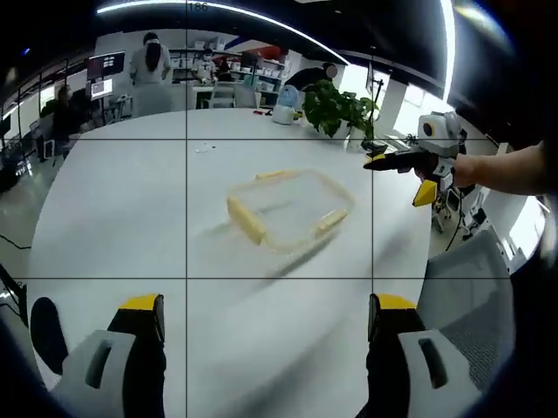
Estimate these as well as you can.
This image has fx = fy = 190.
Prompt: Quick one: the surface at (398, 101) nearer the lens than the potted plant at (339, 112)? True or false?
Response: false

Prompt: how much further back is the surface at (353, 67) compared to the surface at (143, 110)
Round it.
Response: 319 centimetres

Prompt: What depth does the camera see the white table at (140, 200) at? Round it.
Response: 27 centimetres

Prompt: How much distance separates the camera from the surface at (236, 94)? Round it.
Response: 226 centimetres

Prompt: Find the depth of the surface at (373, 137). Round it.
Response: 71 centimetres

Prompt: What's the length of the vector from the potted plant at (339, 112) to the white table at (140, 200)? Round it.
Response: 76 centimetres

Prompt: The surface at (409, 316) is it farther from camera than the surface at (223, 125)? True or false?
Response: false

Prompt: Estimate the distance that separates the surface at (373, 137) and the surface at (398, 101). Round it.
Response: 547 centimetres

